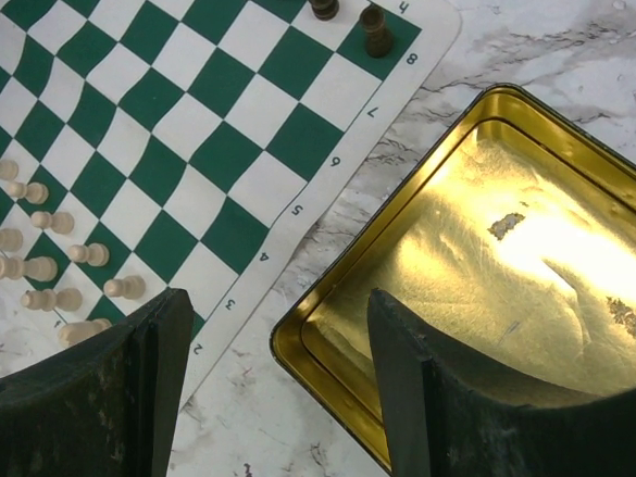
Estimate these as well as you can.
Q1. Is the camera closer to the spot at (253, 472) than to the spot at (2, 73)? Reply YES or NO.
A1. YES.

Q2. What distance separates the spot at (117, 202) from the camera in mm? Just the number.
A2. 325

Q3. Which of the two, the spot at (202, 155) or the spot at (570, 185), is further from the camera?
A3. spot at (202, 155)

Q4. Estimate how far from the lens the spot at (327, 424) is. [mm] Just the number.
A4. 275

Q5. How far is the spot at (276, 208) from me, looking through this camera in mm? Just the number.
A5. 291

